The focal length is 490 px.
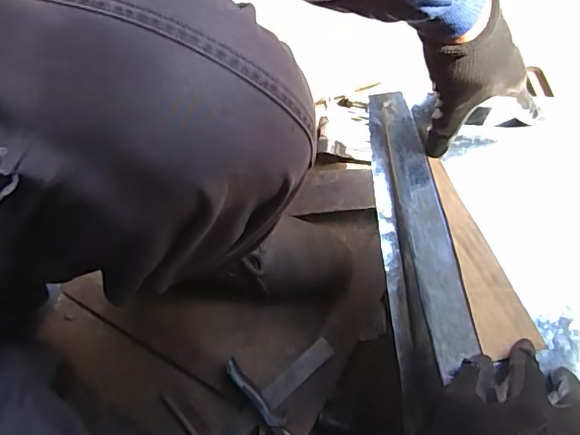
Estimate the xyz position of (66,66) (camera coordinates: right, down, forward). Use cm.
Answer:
(-9.7, -6.6, 22.1)

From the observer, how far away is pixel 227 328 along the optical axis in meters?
0.68

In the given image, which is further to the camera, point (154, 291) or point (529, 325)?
point (529, 325)

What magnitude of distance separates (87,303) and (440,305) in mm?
515

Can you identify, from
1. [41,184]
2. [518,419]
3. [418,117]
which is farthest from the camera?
[418,117]

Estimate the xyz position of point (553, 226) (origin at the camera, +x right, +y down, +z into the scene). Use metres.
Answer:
(0.362, 0.012, 0.646)

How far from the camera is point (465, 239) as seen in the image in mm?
436

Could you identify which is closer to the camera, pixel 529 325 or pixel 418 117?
pixel 529 325

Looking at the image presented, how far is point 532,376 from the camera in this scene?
1.137ft

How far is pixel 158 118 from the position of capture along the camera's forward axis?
8.29 inches

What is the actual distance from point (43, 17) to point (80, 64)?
0.118 ft

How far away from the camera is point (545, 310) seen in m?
0.58

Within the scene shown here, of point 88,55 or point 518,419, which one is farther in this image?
point 518,419

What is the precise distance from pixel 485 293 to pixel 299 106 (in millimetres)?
268

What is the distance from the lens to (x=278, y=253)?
638 millimetres

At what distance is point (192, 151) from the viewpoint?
21.7cm

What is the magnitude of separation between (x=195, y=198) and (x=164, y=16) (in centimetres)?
8.0

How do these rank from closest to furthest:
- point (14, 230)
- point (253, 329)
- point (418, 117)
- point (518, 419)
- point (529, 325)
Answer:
point (14, 230), point (518, 419), point (529, 325), point (418, 117), point (253, 329)

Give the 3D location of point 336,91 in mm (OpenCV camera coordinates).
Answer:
(73, -195, 753)

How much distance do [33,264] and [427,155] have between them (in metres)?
0.34

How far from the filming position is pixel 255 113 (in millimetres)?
223

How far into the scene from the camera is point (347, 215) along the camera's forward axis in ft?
2.38

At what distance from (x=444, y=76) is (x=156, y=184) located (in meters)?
0.27
